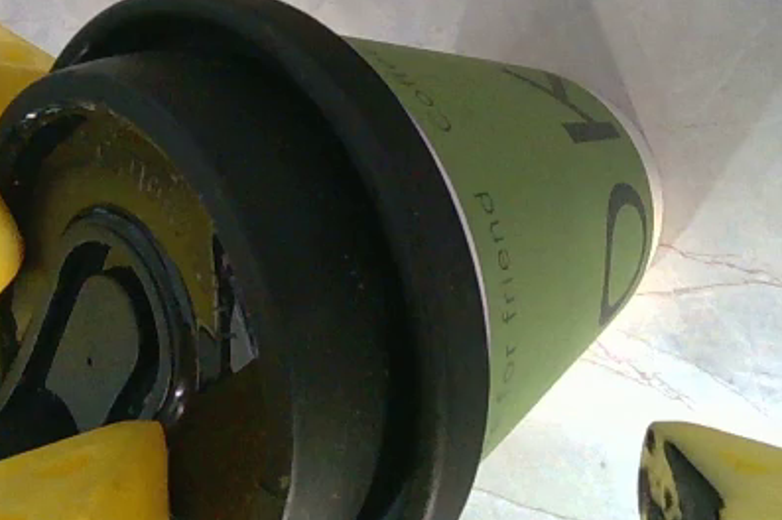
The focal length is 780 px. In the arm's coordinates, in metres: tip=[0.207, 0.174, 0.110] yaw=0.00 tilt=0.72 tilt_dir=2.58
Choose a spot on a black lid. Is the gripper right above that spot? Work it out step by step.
Black lid: at (367, 288)
Going straight down, the gripper lands at: (407, 462)
Error right in the picture ≈ 0.008 m, ignoring height (the point only appears left of the landing spot because of the viewpoint)
Error up in the picture ≈ 0.026 m
Picture right, in the arm's axes = (cos(yaw), sin(yaw)) = (cos(0.00), sin(0.00)) = (1.000, 0.000)
Picture up, in the arm's axes = (-sin(yaw), cos(yaw)) = (0.000, 1.000)
Move = error right × picture right + error up × picture up = 0.008 × (1.000, 0.000) + 0.026 × (0.000, 1.000) = (0.008, 0.026) m
Target = tip + move = (0.207, 0.174) + (0.008, 0.026) = (0.215, 0.200) m
Distance to move = √(0.008² + 0.026²) = 0.027 m
Lined up (within 0.02 m)? 0.027 ≥ 0.02, so no
